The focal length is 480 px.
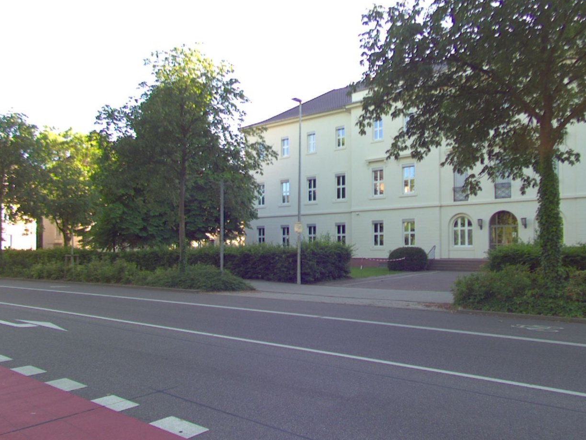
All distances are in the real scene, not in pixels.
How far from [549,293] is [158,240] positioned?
84.6 ft

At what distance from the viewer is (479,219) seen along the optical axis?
108 feet

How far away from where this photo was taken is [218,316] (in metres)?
10.7

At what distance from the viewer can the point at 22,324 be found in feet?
31.4

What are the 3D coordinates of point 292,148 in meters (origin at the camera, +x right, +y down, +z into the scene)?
(-0.11, -6.29, 44.01)

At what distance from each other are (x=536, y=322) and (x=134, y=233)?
2663 cm

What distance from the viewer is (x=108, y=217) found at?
3188 cm

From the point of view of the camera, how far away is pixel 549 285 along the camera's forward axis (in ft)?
38.7

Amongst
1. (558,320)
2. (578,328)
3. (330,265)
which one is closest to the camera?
(578,328)

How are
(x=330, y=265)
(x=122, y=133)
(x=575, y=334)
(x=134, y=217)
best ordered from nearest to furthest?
(x=575, y=334) → (x=122, y=133) → (x=330, y=265) → (x=134, y=217)

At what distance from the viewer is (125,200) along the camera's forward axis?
33192 mm

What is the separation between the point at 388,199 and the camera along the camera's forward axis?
1464 inches

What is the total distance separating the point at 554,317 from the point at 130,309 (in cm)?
1013

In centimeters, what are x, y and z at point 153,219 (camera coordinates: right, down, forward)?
(-964, -1, 3292)

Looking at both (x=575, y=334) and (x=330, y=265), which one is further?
(x=330, y=265)

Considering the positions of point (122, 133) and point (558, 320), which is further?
point (122, 133)

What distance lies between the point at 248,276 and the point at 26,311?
1356 centimetres

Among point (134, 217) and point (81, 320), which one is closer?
point (81, 320)

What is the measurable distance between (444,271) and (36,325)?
26.1 meters

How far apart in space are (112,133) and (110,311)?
11.1 metres

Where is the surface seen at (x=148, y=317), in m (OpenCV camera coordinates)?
(-3.28, 2.14, 10.72)

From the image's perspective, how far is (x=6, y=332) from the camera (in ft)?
27.8

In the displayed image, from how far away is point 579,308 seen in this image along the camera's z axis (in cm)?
1080
